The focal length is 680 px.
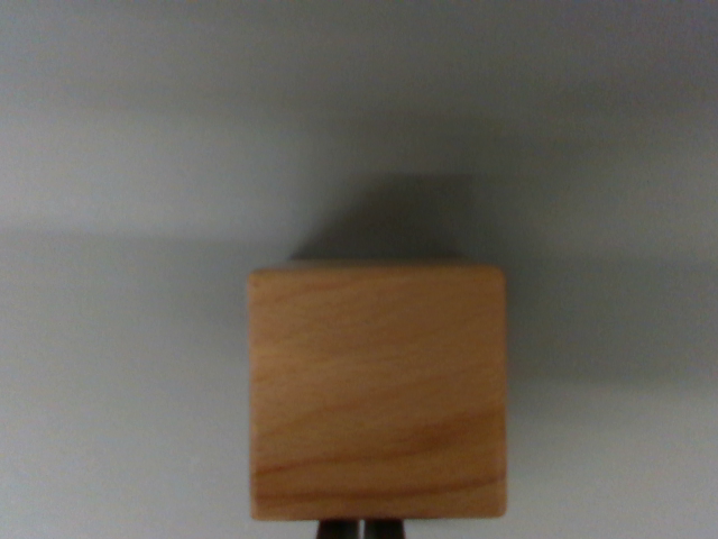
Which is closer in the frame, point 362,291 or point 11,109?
point 362,291

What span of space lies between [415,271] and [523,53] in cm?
6.6

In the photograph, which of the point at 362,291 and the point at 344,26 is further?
the point at 344,26

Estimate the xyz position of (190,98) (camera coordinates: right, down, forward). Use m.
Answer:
(-0.038, -0.039, 0.152)

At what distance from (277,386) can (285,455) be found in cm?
1.1

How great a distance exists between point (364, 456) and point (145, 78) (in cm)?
9.6

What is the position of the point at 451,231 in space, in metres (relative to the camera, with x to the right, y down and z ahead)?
(0.020, -0.010, 0.154)

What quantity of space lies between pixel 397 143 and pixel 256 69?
3.5 cm

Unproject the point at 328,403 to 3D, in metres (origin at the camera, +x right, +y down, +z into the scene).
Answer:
(-0.006, 0.021, 0.113)

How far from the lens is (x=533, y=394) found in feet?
0.518

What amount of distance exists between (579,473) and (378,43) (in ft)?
0.352

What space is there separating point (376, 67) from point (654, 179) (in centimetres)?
6.6

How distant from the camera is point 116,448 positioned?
0.161 metres

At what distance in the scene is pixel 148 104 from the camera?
15.2 centimetres

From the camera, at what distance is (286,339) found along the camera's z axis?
0.112m

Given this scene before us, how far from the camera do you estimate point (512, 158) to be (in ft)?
0.500

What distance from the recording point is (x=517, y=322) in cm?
15.6

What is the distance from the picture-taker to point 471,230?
15.4 cm

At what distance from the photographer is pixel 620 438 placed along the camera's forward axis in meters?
0.158

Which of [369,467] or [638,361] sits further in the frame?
[638,361]

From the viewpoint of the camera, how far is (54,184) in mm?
155
